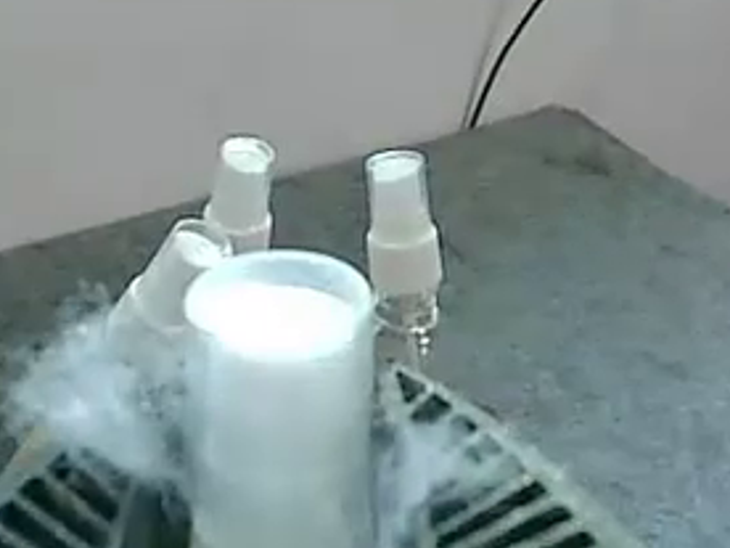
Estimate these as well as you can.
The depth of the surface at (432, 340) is 56 centimeters.
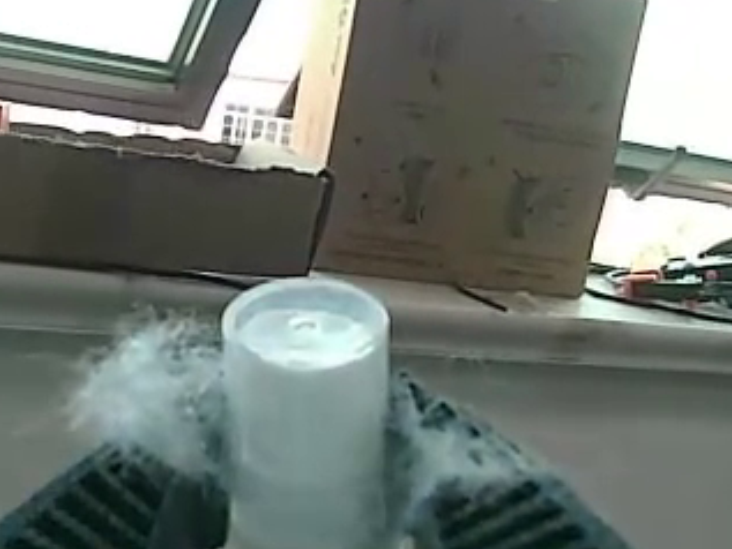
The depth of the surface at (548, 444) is 61 centimeters.
